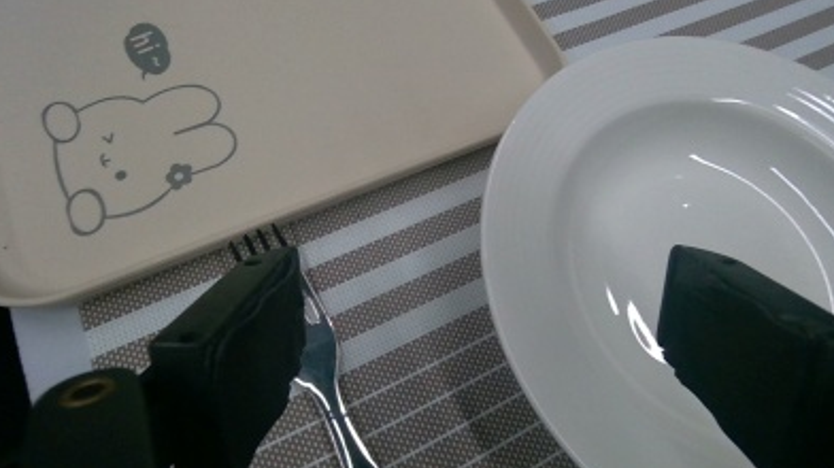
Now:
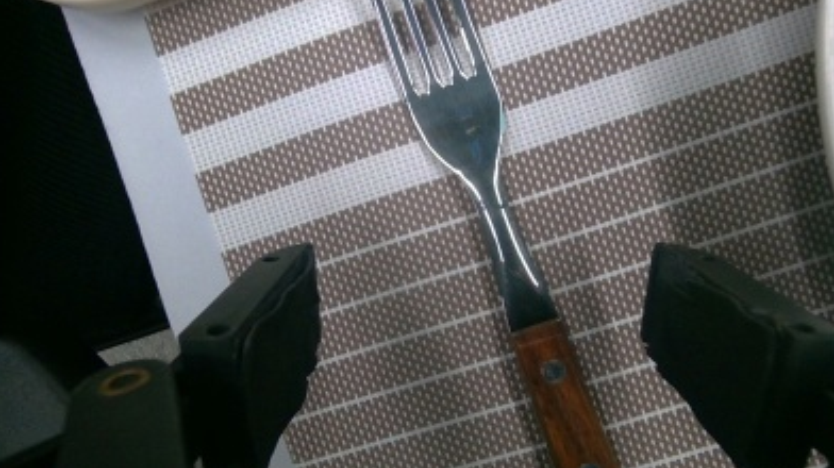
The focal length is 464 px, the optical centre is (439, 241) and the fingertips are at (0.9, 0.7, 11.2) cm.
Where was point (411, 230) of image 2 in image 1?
[279, 436]
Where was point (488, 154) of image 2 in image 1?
[329, 374]
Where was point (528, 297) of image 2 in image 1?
out of view
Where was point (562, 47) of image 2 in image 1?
[365, 303]
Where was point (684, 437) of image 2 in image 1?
out of view
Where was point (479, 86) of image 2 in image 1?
[321, 329]
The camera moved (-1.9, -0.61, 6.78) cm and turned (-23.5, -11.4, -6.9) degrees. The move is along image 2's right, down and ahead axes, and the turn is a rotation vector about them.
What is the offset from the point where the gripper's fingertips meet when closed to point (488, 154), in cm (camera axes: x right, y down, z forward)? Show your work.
Same point in image 1: (329, 374)
Lens distortion: small
Without the rotation = (329, 374) rotated by (23.5, 11.4, 6.9) degrees = (423, 171)
Shift in x = 423 - 488 = -65 px
Pixels from centre = 423 - 439 = -16 px
Depth = (focal length · move right - pixels from centre · move ahead) / shift = (464 · (-1.9) - (-16) · 6.78) / (-65) = (-881.6 - (-108.48)) / (-65) = -773.12 / (-65) = 11.9 cm
Right of the camera = (x - centre x) · depth / focal length = (488 - 439) · 11.9 / 464 = 1.3 cm
Down from the camera = (y - centre y) · depth / focal length = (154 - 241) · 11.9 / 464 = -2.2 cm
From the fingertips = (right, down, depth) - fingertips = (1.3, -2.2, 11.9) - (0.9, 0.7, 11.2) = (0.4, -2.9, 0.7) cm
Would the fingertips close on that exact spot? no
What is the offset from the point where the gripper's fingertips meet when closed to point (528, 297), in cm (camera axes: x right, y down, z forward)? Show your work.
Same point in image 1: out of view, so can't triangulate
Depth ≈ 12.1 cm
Right of the camera = (x - centre x) · depth / focal length = (528 - 439) · 12.1 / 464 = 2.3 cm
Down from the camera = (y - centre y) · depth / focal length = (297 - 241) · 12.1 / 464 = 1.5 cm
From the fingertips = (right, down, depth) - fingertips = (2.3, 1.5, 12.1) - (0.9, 0.7, 11.2) = (1.4, 0.8, 0.9) cm
Would the fingertips close on that exact spot? maybe
